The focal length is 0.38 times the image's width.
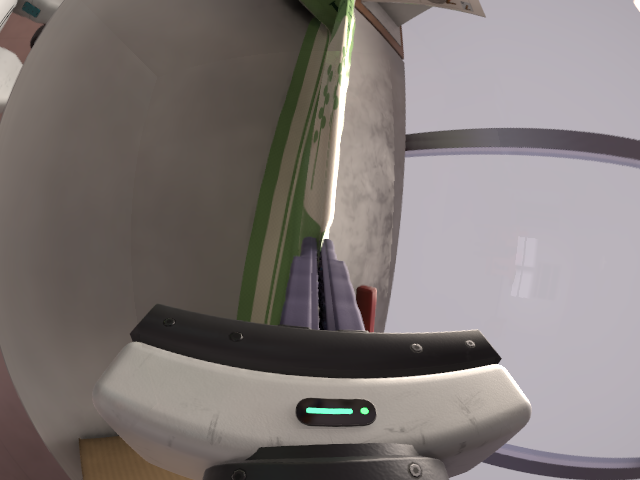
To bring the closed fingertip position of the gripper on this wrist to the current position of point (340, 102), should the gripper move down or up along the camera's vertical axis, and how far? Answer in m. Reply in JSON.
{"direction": "up", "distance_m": 0.124}

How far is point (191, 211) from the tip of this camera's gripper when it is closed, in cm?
12.9

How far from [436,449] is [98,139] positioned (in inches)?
10.90

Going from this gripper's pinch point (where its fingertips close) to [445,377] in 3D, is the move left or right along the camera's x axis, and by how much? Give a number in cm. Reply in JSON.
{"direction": "right", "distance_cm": 4.0}

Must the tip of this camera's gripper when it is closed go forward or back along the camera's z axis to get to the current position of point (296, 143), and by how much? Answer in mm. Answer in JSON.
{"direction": "forward", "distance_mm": 87}

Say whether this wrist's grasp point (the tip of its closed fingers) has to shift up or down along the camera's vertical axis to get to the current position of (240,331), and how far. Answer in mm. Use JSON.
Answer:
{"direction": "down", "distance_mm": 20}

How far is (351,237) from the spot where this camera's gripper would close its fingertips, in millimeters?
203

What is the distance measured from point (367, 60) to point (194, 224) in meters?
0.454

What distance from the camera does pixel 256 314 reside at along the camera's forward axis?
0.280 m

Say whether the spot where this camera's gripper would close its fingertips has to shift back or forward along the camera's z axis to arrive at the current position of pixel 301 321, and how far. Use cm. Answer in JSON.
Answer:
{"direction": "back", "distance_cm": 11.3}

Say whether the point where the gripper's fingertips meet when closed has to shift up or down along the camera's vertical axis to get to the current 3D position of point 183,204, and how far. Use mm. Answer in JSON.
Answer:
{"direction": "up", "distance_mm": 44}

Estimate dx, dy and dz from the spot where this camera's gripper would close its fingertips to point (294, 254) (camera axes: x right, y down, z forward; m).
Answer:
(-0.029, 0.009, 0.094)

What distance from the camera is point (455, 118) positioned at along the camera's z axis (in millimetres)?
793

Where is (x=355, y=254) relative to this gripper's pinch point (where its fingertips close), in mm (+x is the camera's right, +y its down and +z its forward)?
(65, 16, 208)

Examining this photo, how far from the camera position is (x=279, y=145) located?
277 millimetres

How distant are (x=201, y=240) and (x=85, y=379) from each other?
7.99 inches

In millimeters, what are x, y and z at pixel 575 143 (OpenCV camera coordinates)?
(545, -206, 272)

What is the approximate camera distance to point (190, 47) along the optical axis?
173 mm

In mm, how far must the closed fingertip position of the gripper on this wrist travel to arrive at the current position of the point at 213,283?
120

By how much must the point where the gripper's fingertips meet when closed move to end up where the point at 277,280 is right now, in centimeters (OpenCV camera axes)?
(-5.0, 4.1, 8.7)
